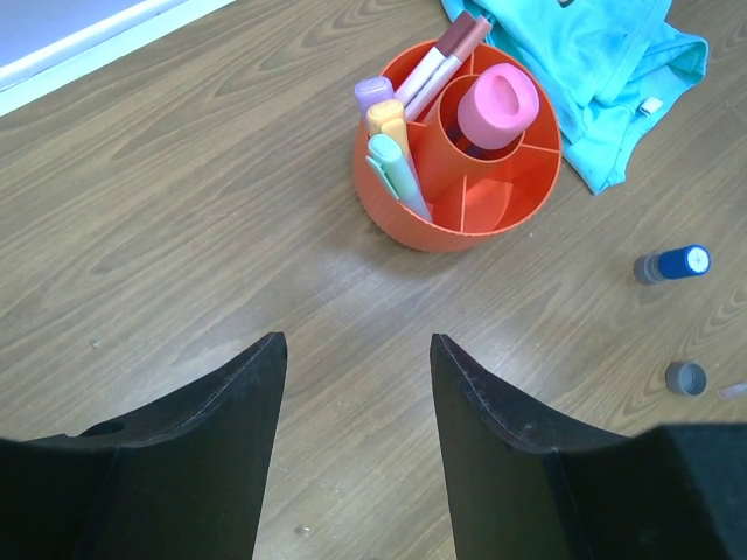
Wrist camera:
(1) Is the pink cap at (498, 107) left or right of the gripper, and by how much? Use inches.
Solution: right: 3.1 in
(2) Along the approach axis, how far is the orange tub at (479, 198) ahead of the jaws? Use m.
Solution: ~0.232 m
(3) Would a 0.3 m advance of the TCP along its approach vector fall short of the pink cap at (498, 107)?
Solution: no
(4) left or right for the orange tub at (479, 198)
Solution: right
